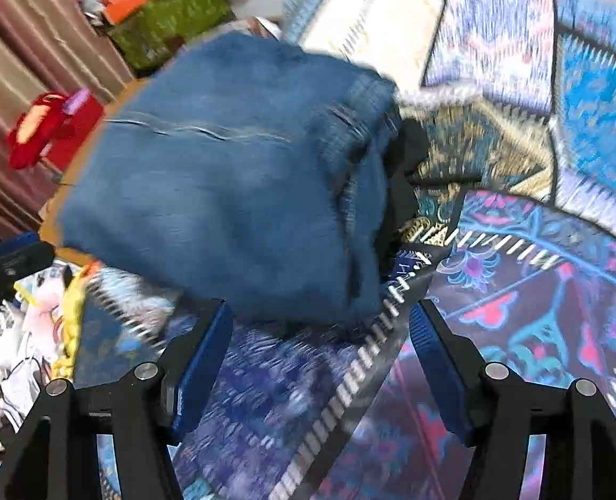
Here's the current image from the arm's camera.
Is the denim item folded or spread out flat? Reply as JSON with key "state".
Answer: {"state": "folded"}
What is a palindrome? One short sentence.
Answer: A palindrome is a word or phrase that reads the same forwards and backwards.
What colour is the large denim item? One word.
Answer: Blue
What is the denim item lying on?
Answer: A patterned patchwork bedspread
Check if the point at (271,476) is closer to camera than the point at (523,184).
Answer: Yes
